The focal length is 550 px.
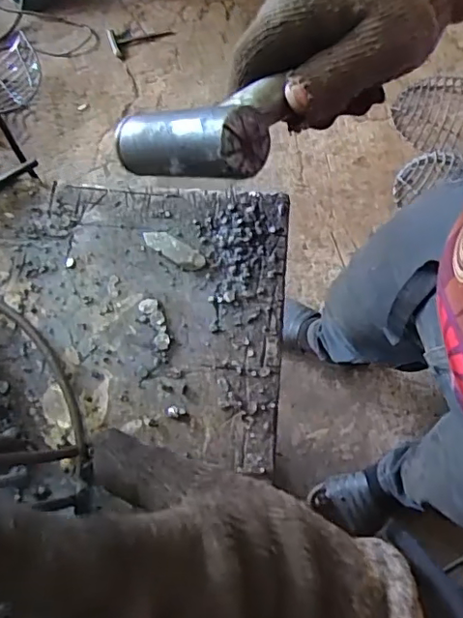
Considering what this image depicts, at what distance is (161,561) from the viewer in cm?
17.6

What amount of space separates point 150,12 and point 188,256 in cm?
147.5

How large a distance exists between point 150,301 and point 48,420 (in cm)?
7.9

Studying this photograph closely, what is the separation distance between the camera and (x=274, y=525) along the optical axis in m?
0.21

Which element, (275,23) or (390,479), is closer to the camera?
(275,23)

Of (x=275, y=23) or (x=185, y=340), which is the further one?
(x=185, y=340)

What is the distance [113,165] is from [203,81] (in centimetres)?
36.1

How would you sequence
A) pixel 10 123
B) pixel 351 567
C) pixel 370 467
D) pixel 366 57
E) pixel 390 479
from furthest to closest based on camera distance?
pixel 10 123 → pixel 370 467 → pixel 390 479 → pixel 366 57 → pixel 351 567

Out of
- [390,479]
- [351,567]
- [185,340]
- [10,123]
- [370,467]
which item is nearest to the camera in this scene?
[351,567]

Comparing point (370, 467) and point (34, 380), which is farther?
point (370, 467)

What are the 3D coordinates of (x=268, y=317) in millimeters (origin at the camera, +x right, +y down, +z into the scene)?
(20, 4, 296)

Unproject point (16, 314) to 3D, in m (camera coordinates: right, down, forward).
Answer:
(-0.117, 0.002, 0.304)

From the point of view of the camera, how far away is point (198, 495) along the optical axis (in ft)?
0.73

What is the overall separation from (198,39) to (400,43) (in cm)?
141.0

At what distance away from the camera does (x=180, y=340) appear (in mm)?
299

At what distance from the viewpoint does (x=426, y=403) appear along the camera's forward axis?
46.05 inches

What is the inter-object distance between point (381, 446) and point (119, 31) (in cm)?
130.3

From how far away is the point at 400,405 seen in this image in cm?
117.2

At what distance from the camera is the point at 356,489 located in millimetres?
1077

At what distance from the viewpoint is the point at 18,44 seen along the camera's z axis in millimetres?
1433

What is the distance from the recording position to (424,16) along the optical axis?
251 millimetres

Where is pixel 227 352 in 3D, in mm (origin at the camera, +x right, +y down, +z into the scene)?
(-2, 22, 293)

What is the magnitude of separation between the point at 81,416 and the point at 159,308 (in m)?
0.07
